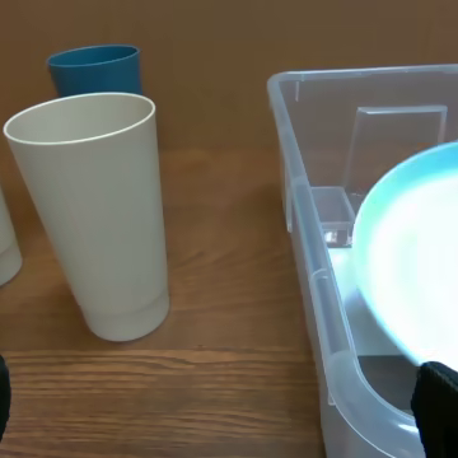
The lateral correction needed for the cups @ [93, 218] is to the left.
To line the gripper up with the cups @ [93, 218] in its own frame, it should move 7.1 centimetres left and 2.8 centimetres down.
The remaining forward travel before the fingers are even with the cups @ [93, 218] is 15.0 centimetres.
